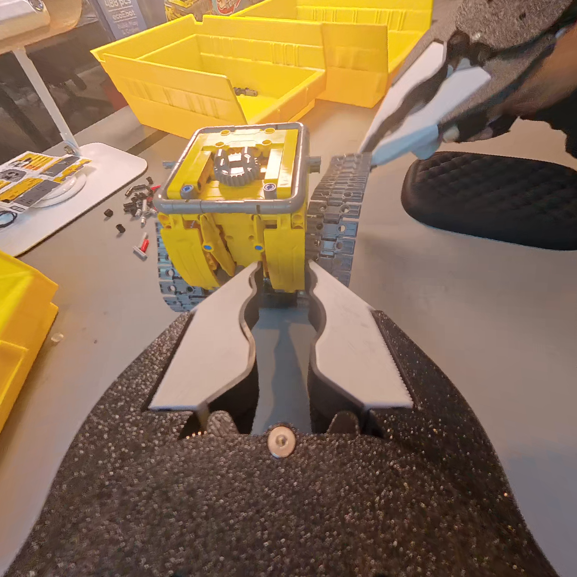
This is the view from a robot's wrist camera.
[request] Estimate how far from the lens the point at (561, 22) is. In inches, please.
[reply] Around 6.3 inches
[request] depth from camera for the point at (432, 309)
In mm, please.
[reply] Around 212 millimeters
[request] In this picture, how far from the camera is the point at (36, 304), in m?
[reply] Around 0.204 meters
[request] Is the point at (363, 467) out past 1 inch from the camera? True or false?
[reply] True
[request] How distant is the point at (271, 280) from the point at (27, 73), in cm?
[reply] Around 41.0 centimeters
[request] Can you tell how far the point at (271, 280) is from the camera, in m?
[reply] Around 0.163 meters
